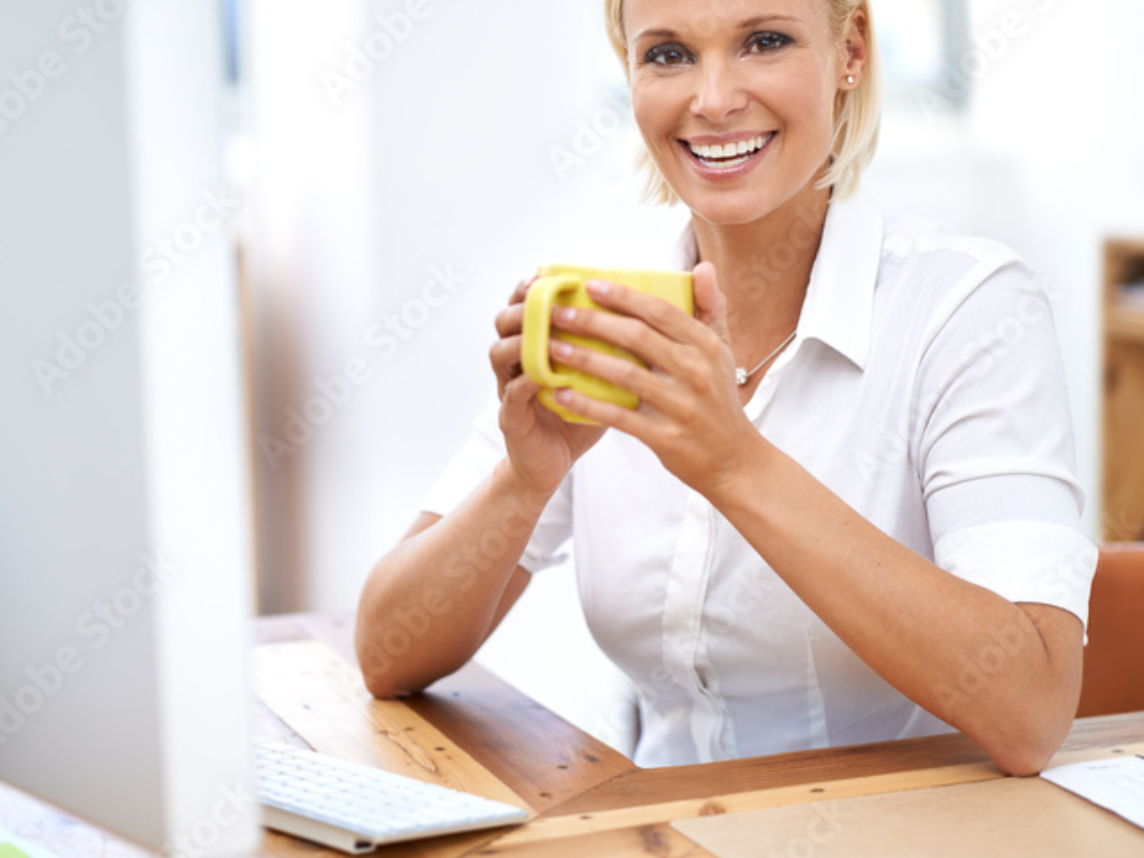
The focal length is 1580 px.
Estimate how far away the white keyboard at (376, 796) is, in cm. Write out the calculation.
Edge pixels: (255, 747), (527, 819)
Physical size ~ 17.6 cm
Apparent size = sqrt((527 - 255)**2 + (819 - 747)**2) = 281 px
Depth = focal length * physical size / apparent size = 1580 * 17.6 / 281 = 99.0 cm
